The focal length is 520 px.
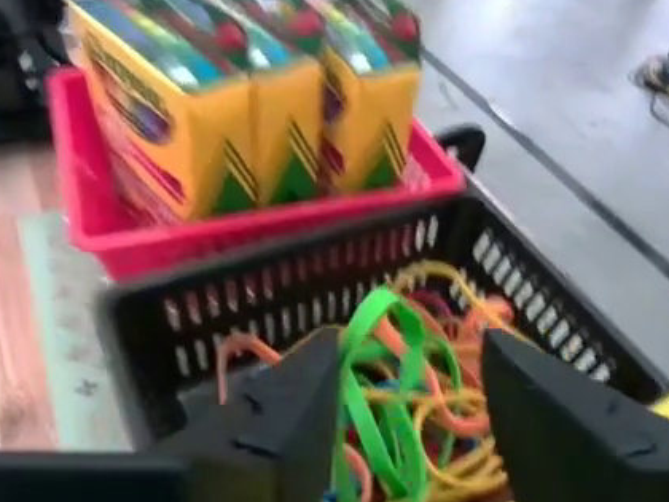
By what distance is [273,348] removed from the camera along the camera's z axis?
0.209m

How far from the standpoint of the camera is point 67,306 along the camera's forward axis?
220 millimetres

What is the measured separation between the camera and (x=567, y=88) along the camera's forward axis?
9.001 ft

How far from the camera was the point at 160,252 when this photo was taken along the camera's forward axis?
0.593 feet

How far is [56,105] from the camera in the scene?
0.724 ft

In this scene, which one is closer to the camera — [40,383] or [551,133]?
[40,383]

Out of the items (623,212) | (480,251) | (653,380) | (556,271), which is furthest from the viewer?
(623,212)

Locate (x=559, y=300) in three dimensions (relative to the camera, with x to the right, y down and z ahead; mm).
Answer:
(85, 19, 191)

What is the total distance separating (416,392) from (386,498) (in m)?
0.038

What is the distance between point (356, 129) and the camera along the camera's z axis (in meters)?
0.201

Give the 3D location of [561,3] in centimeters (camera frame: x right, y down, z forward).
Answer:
(160.3, -174.2, 357.8)

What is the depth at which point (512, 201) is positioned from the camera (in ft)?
6.549

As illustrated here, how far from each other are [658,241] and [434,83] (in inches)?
50.79

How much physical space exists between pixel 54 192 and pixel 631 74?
335.4 cm

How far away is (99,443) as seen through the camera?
7.22 inches

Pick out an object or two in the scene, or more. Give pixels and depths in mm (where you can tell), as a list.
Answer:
- green rubber band [359, 407]
- black basket [521, 297]: 204 mm

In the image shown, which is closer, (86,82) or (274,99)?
(274,99)

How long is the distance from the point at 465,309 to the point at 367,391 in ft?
0.240
